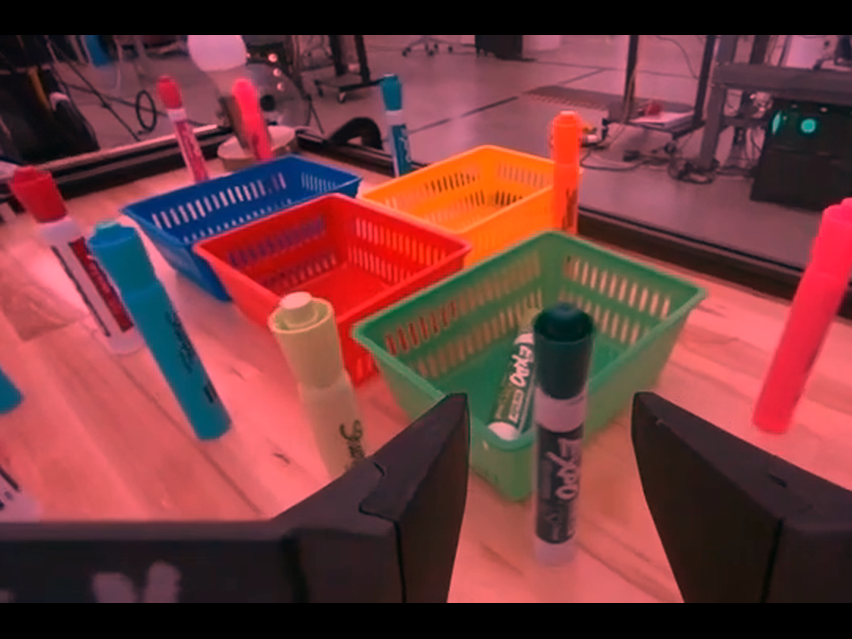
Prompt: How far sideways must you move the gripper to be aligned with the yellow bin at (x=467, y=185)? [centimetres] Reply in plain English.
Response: It comes to 4.3 centimetres to the left.

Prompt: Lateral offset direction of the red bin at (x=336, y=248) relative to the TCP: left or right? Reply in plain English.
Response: Left for the red bin at (x=336, y=248).

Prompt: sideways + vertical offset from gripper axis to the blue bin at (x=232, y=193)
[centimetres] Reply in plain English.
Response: It needs 24.8 centimetres to the left and 0.4 centimetres up.

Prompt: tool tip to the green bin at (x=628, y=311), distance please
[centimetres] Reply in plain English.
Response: The gap is 20.7 centimetres.

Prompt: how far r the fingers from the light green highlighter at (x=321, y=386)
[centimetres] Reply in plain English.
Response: Approximately 8.7 centimetres.

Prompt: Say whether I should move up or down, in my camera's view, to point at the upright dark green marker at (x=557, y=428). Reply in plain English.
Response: Down, in the camera frame.

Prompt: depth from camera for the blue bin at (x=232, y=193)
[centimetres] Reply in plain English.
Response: Maybe 44.7 centimetres.

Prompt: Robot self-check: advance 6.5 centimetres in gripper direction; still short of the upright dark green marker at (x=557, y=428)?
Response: No.

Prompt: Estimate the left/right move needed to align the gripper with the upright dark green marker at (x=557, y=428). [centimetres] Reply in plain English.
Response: Roughly 0.7 centimetres to the right.

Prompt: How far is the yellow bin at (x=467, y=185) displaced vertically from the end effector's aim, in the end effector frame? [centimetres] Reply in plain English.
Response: About 0.7 centimetres up.

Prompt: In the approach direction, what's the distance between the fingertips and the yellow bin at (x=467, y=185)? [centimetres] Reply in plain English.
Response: The yellow bin at (x=467, y=185): 38.7 centimetres.

